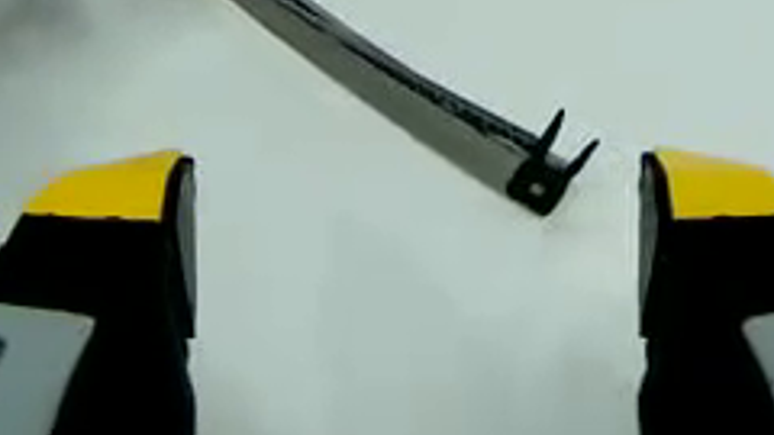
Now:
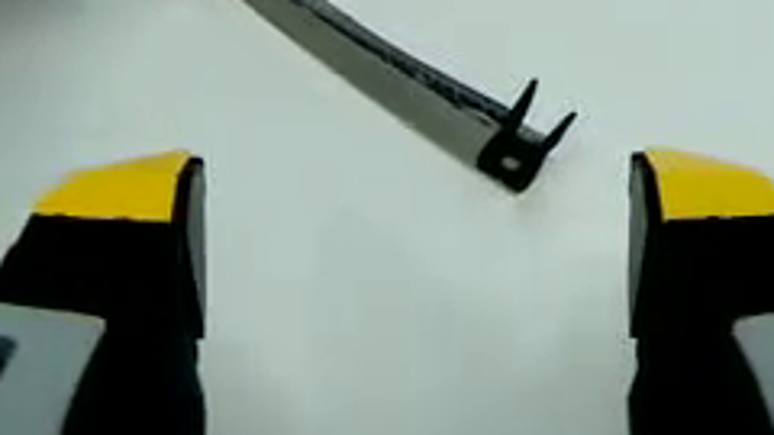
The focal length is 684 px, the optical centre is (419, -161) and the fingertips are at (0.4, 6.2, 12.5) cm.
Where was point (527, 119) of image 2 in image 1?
[554, 147]
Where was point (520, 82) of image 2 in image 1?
[548, 112]
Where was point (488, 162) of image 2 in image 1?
[516, 188]
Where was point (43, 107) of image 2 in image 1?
[56, 128]
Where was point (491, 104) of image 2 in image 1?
[519, 133]
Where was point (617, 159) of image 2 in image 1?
[630, 164]
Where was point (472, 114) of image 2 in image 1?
[499, 142]
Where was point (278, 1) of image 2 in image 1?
[299, 26]
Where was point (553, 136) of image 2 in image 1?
[576, 162]
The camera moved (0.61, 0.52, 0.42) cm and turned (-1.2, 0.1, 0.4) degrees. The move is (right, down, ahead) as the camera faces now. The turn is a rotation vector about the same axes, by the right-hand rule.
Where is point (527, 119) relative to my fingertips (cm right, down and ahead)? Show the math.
Same point in image 1: (554, 147)
Lens distortion: too large to triangulate
Estimated depth ≈ 18.0 cm
Right of the camera ≈ 3.0 cm
Down from the camera ≈ 7.9 cm
Offset = (right, down, depth) − fingertips = (3.0, 7.9, 18.0) − (0.4, 6.2, 12.5) = (2.6, 1.7, 5.5) cm
Is that point where the fingertips would close? no
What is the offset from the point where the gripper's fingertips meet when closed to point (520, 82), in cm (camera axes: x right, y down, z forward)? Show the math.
Same point in image 1: (548, 112)
Lens distortion: too large to triangulate
Estimated depth ≈ 19.5 cm
Right of the camera ≈ 3.1 cm
Down from the camera ≈ 7.3 cm
Offset = (right, down, depth) − fingertips = (3.1, 7.3, 19.5) − (0.4, 6.2, 12.5) = (2.7, 1.1, 7.0) cm
Is that point where the fingertips would close? no
